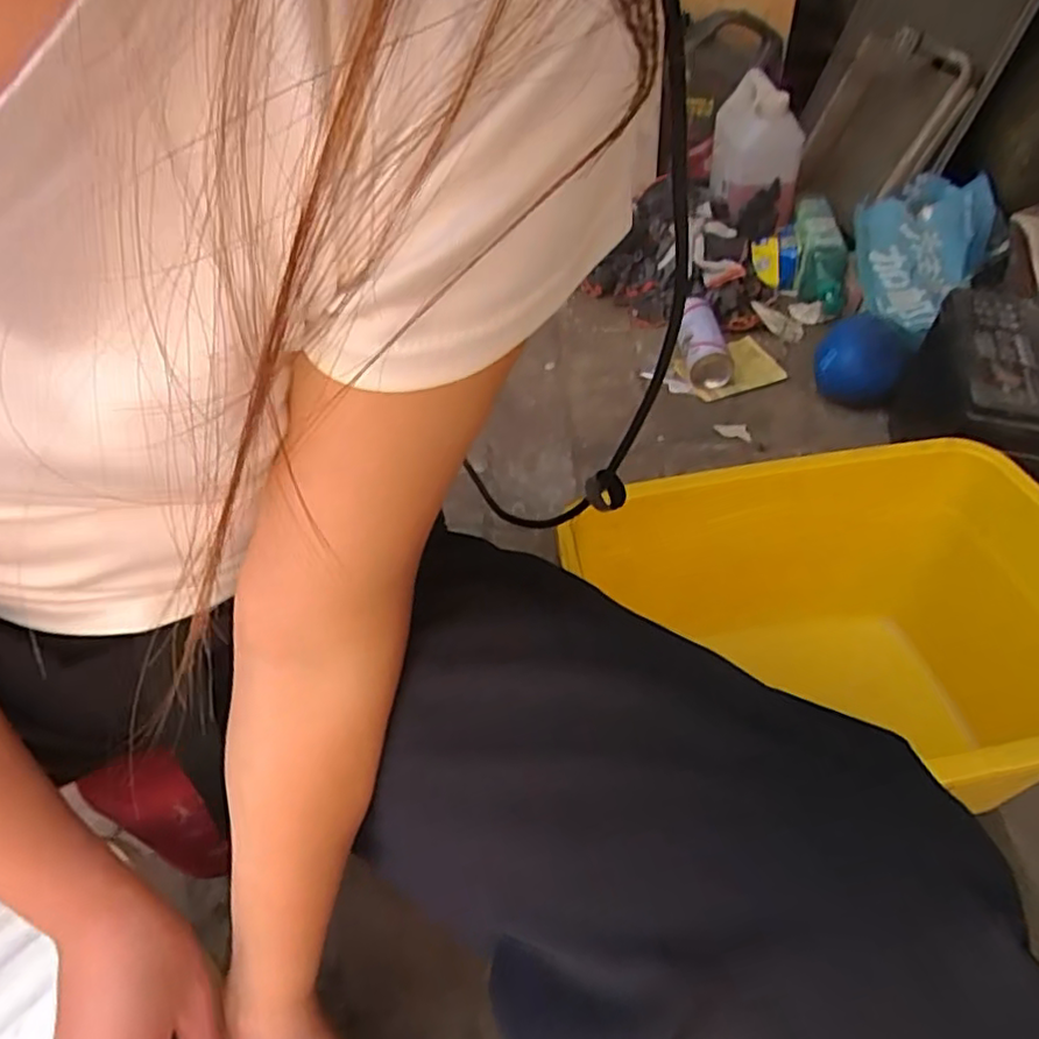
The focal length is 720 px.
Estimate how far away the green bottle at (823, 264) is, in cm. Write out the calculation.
Edge pixels: (823, 197), (824, 316)
Actual span: about 20.0 cm
Span in the image = sqrt((824 - 823)^2 + (316 - 197)^2) = 119 px
Depth = focal length * actual span / span in the image = 720 * 20.0 / 119 = 121.0 cm
